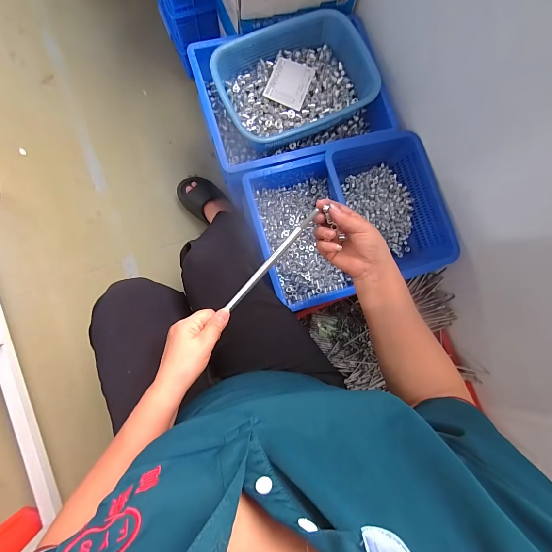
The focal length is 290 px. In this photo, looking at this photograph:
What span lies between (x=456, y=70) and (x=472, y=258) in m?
0.38

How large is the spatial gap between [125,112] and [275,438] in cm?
105.0

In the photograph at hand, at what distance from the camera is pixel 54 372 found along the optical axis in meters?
0.81

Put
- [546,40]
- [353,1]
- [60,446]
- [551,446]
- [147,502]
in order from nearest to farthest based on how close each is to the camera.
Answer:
[147,502] → [546,40] → [551,446] → [353,1] → [60,446]

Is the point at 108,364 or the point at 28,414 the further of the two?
the point at 28,414

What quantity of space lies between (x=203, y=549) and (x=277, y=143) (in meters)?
0.67

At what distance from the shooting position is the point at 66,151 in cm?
87.3

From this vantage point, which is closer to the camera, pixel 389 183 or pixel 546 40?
pixel 546 40

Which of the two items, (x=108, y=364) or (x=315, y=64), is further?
(x=315, y=64)

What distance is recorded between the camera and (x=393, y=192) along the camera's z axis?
2.261 ft

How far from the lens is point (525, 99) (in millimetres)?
466

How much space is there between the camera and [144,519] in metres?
0.19

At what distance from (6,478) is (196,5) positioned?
53.76 inches

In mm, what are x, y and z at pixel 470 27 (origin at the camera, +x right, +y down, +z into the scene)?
(348, -445, 515)

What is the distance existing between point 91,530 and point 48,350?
803 millimetres

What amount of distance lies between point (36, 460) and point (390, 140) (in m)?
1.10

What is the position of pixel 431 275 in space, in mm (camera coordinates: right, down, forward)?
(406, -2, 751)

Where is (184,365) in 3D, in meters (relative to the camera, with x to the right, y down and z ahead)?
(-0.115, 0.112, 0.360)

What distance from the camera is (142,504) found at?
0.654 ft

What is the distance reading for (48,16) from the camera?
0.91 metres

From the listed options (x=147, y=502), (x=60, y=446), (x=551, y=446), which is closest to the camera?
(x=147, y=502)

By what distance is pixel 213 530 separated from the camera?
0.494 feet

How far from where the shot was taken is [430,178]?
2.096 ft
